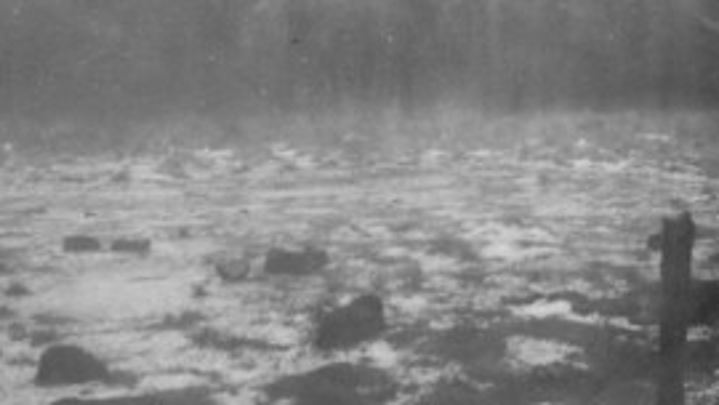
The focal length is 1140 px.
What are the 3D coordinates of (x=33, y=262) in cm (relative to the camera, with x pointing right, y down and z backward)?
(-237, 43, -829)

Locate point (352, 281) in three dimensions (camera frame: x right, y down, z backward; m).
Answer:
(-0.04, 0.50, -7.42)

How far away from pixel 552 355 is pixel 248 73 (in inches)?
565

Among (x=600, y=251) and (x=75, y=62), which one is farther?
(x=75, y=62)

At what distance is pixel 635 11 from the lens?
70.4ft

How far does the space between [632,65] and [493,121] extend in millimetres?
3532

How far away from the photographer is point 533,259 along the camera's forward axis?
8036 millimetres

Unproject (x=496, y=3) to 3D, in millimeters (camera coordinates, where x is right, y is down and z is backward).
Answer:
(2531, -3666, -20862)

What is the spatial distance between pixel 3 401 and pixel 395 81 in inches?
610

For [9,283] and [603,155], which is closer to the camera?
[9,283]

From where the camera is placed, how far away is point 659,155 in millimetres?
14841

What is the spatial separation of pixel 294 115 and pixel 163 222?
31.6 feet

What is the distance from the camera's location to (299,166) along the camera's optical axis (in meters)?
14.5

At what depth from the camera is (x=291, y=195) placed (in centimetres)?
1170

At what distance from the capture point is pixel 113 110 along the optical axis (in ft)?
62.8

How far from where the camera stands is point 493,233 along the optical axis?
9108 millimetres

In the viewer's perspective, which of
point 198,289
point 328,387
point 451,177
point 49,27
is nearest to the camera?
point 328,387

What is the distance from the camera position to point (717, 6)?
21.5m

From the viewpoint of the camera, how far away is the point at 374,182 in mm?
12698

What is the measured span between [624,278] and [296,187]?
5.51 metres

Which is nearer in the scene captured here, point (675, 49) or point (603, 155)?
point (603, 155)

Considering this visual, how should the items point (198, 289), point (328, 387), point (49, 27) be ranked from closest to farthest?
point (328, 387) → point (198, 289) → point (49, 27)

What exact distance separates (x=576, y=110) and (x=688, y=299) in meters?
17.1
